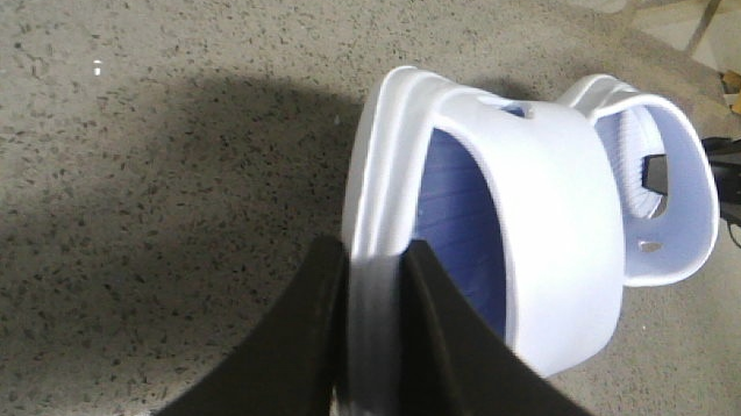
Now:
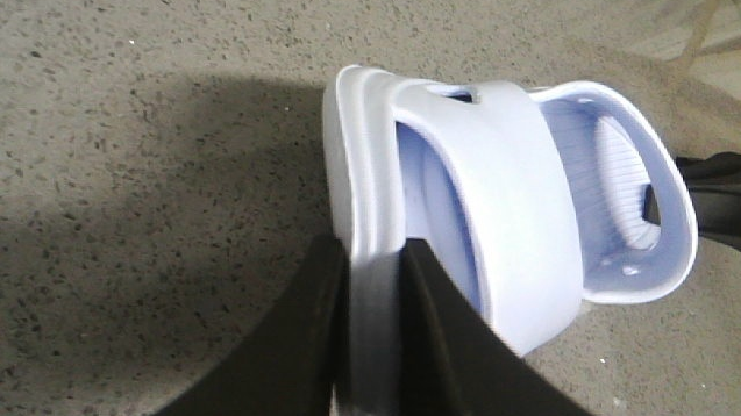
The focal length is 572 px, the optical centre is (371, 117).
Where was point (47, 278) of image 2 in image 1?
out of view
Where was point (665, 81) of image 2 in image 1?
[608, 32]
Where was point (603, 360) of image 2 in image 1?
hidden
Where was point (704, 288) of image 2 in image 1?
hidden
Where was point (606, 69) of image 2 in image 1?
[549, 19]
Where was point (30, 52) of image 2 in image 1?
out of view
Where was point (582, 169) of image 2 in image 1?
hidden
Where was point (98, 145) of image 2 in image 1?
out of view
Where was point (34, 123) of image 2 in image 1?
out of view
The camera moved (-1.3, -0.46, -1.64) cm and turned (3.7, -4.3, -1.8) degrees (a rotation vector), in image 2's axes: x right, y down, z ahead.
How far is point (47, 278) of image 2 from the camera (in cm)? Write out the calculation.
Match in image 1: out of view, so can't triangulate
Depth ≈ 16.7 cm
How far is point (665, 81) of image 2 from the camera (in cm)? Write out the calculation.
Match in image 1: (608, 32)
Lens distortion: small
Without the rotation = (608, 32) rotated by (-3.7, 4.3, 1.8) degrees = (660, 76)
Disparity in x = 660 − 665 = -5 px, too small to triangulate
Depth ≈ 57.0 cm
